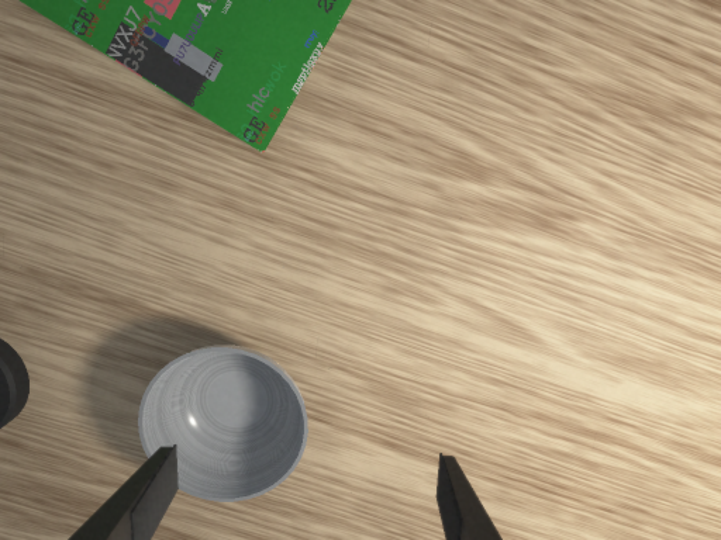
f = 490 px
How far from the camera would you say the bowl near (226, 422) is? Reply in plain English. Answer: The camera sees the bowl near (226, 422) at a depth of 417 mm.
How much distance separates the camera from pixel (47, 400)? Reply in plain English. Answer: Measured from the camera, pixel (47, 400) is 412 mm away.
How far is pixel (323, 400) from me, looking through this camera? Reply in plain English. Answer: The estimated depth of pixel (323, 400) from the camera is 420 mm.
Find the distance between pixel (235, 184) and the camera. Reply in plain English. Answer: In this image, the depth of pixel (235, 184) is roughly 382 mm.
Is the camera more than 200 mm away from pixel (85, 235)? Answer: Yep.
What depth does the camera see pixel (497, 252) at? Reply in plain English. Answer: From the viewpoint of this photo, pixel (497, 252) is 398 mm away.
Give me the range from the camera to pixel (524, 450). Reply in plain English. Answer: From the viewpoint of this photo, pixel (524, 450) is 434 mm away.
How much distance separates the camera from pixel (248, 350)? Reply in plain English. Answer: In camera coordinates, pixel (248, 350) has a depth of 361 mm.
